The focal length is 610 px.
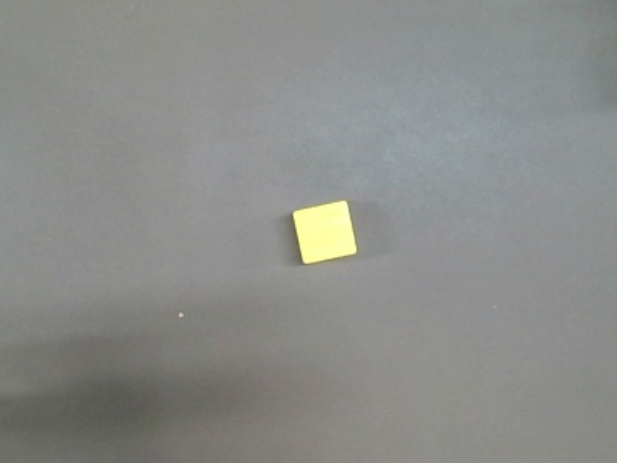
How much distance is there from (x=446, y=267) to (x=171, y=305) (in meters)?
0.273

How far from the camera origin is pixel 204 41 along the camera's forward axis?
23.13 inches

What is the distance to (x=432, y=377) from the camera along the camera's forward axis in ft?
1.965

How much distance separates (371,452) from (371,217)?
0.238 m

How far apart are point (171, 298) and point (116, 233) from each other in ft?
0.277

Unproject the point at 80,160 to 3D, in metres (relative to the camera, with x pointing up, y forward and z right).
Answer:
(0.069, 0.593, -0.223)

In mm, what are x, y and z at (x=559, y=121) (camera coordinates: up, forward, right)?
(103, 588, 236)

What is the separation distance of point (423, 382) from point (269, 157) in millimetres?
268

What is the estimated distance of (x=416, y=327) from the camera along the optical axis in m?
0.597

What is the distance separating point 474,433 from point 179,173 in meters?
0.391

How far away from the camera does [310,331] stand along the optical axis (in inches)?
23.56

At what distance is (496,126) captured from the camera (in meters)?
0.589

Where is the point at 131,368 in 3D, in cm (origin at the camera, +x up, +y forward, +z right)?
(-13.8, 60.0, -18.0)

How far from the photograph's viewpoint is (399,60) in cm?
58.7

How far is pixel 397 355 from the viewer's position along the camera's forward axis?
0.598 m

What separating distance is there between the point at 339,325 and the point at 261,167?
0.567 feet

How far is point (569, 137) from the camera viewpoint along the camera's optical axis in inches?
23.18

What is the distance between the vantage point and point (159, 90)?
590 millimetres
